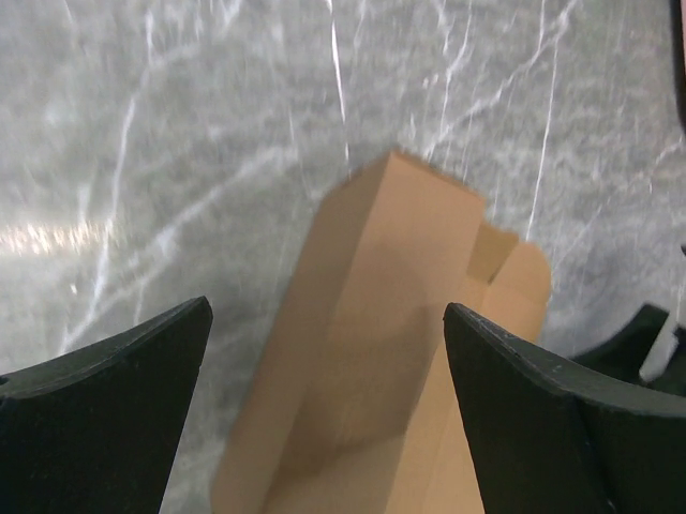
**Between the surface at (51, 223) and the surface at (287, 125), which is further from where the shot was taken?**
surface at (287, 125)

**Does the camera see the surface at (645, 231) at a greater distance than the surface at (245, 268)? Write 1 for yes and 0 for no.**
1

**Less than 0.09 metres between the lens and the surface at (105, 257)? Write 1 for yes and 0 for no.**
0

